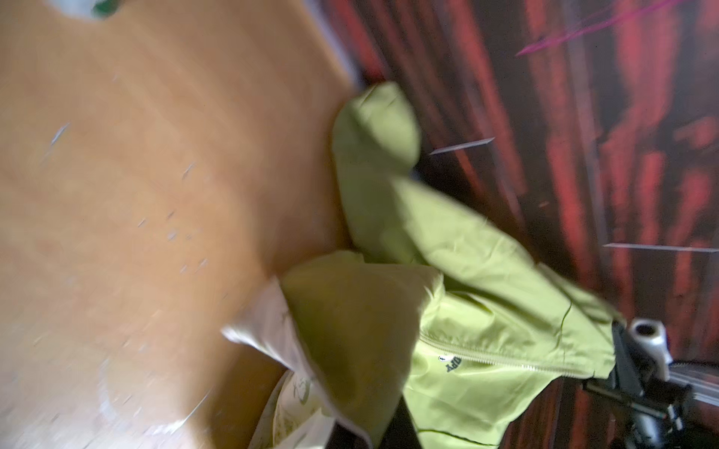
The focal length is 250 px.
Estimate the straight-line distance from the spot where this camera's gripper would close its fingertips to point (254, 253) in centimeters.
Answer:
24.7

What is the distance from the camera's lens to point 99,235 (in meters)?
0.214

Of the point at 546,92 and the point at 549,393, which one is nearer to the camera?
the point at 546,92

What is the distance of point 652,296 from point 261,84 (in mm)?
700

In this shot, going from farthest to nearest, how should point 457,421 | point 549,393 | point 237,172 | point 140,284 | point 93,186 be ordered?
point 549,393 → point 457,421 → point 237,172 → point 140,284 → point 93,186

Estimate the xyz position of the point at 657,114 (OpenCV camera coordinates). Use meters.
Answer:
(0.295, -0.111, 0.259)

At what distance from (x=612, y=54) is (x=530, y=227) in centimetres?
28.3

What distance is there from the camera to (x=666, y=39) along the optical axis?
21.8cm

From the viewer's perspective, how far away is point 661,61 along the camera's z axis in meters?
0.230

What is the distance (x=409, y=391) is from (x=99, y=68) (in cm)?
44.3

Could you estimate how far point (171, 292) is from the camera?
0.247 metres

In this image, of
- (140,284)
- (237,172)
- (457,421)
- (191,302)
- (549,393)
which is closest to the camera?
(140,284)

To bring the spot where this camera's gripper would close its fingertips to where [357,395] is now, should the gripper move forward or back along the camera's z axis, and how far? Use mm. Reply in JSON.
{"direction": "back", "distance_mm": 19}

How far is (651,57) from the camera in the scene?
0.231 m

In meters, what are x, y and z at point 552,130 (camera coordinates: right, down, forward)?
(0.231, -0.118, 0.322)

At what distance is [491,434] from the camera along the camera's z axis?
33.3cm

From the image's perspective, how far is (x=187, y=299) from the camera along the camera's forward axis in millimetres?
256

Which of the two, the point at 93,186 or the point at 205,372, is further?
the point at 205,372

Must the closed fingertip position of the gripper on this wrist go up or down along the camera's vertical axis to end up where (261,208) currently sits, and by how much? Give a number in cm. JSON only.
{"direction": "up", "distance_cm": 7.4}

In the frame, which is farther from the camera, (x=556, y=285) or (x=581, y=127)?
(x=556, y=285)

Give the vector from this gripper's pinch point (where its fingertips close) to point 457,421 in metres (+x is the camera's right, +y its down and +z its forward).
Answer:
(0.113, 0.185, 0.238)

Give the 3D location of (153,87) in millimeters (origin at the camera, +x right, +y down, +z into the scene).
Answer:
(-204, -124, 236)

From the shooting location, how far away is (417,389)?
32.8 centimetres

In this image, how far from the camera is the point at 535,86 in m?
0.296

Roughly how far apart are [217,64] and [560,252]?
60.0 centimetres

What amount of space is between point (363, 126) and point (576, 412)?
891 mm

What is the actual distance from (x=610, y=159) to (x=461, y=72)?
211 mm
